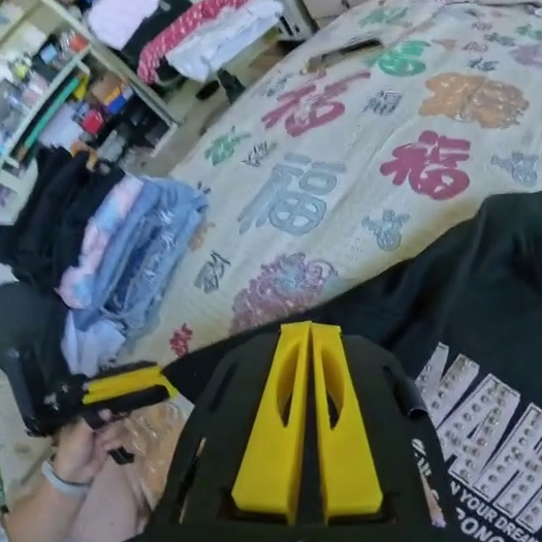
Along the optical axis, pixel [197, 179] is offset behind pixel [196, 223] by 0.10 metres.
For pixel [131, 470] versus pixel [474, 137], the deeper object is pixel [131, 470].
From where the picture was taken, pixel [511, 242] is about 0.24 metres away.
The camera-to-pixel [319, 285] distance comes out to 0.37 metres.
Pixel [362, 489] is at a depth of 0.05 metres.
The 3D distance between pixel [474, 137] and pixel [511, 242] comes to 0.22 metres.
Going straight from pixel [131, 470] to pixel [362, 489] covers 0.55 metres.
